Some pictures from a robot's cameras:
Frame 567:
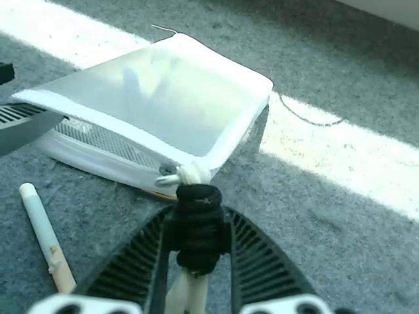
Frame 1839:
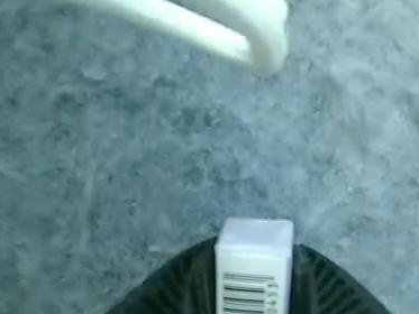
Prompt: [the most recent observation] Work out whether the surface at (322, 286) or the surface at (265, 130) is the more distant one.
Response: surface at (265, 130)

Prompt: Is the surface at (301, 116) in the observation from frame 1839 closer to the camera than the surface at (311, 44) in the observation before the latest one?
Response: Yes.

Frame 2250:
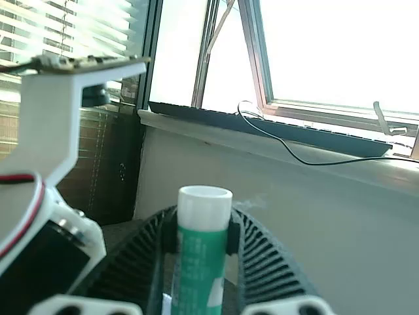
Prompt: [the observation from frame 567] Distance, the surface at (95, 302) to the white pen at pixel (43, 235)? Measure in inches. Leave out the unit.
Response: 7.4

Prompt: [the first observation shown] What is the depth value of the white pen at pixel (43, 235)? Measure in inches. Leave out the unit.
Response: 8.9

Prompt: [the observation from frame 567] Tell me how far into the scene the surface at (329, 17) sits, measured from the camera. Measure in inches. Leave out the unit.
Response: 15.8

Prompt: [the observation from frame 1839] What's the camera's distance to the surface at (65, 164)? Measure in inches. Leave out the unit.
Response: 6.5

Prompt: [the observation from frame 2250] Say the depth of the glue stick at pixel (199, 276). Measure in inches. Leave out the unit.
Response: 4.5

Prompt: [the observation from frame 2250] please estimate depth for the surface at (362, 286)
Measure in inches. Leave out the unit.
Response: 15.3

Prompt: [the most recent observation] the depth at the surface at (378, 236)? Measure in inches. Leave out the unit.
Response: 14.7

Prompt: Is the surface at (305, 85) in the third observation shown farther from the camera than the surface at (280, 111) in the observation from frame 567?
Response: Yes.

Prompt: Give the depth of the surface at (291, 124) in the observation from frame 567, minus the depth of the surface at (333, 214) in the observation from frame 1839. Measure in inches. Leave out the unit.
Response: 6.1

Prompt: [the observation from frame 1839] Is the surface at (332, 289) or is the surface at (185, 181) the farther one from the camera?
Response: surface at (185, 181)

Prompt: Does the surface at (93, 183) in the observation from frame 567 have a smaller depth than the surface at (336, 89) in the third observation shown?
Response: Yes.

